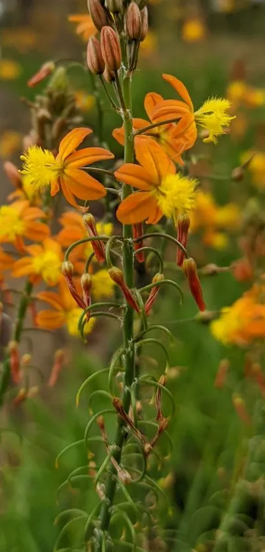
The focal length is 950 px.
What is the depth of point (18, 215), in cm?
25.0
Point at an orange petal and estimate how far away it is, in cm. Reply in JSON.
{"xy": [87, 156], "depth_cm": 19.4}
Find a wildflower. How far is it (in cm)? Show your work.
Pixel: (66, 168)
Edges: (23, 164), (111, 158)
Span in the image = sqrt((111 - 23)**2 + (164 - 158)**2) = 88 px
True span ~ 1.8 cm
Distance = focal length * true span / span in the image = 950 * 1.8 / 88 = 19.4 cm
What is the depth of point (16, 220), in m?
0.249
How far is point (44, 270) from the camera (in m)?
0.249
